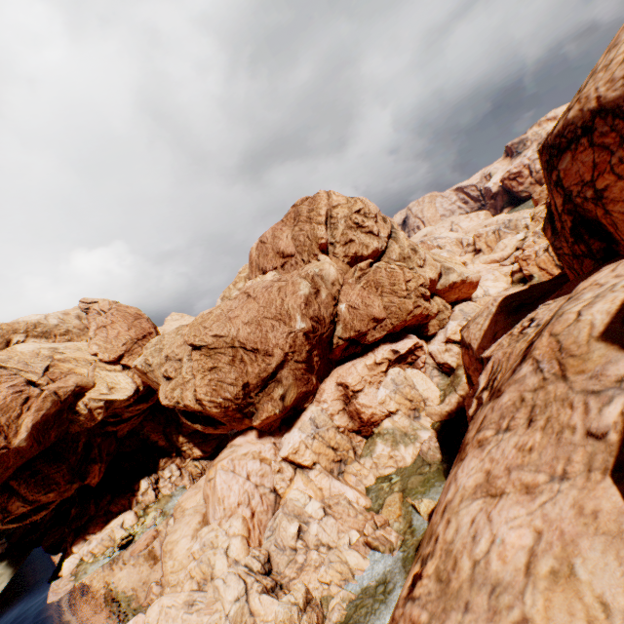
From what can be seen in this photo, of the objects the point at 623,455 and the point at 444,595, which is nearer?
the point at 623,455

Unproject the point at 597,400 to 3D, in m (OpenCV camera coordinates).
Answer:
(4.96, 1.53, 5.42)

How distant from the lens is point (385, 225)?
4588cm

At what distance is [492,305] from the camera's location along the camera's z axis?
21.8 metres

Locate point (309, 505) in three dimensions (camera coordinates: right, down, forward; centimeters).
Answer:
(-22, 1739, 2803)

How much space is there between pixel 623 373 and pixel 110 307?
70.1 metres

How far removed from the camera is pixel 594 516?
4281 millimetres

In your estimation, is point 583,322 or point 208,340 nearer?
point 583,322

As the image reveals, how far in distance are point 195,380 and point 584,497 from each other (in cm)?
3381

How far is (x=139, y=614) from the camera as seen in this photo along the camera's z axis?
101 feet

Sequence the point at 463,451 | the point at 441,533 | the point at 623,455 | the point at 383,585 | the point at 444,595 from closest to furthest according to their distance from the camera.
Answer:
the point at 623,455 → the point at 444,595 → the point at 441,533 → the point at 463,451 → the point at 383,585

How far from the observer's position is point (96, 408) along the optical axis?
47.2m

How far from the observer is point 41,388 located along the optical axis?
1694 inches

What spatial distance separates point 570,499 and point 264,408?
31477 millimetres

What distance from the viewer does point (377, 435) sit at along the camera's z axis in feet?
121

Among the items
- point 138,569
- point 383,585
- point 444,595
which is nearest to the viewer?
point 444,595

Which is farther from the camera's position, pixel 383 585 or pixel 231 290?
pixel 231 290

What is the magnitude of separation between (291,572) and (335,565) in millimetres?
4182

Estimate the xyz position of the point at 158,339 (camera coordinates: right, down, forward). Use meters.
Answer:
(-22.59, 4.09, 45.91)

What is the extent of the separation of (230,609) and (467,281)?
43.5 metres

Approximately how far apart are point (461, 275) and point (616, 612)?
1758 inches

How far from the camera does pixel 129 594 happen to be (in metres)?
36.1

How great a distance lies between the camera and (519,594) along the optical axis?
434 centimetres
